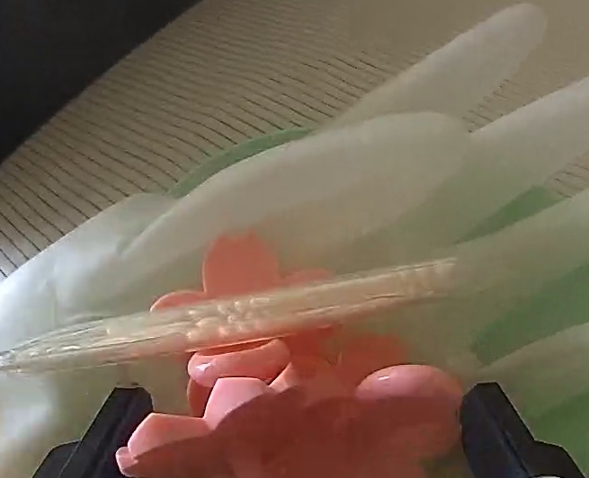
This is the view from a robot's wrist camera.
Operator: Of the spot at column 60, row 457 and the spot at column 374, row 221, which lies nearer to the camera?
[a] the spot at column 60, row 457
[b] the spot at column 374, row 221
Robot: a
Operator: How much distance separates the camera from the spot at column 258, row 226?
[a] 0.11 m
[b] 0.05 m
Robot: a
Operator: closer to camera: the spot at column 134, row 61 or the spot at column 159, row 256?
[a] the spot at column 134, row 61
[b] the spot at column 159, row 256
Robot: b
Operator: Compute the depth of the spot at column 138, row 294 in camera coordinates.
[a] 0.36 m
[b] 0.12 m
[c] 0.20 m
[d] 0.62 m
Robot: b
Operator: If I'm looking through this camera, how far away is the spot at column 246, row 236?
[a] 0.03 m
[b] 0.11 m
[c] 0.06 m
Robot: b
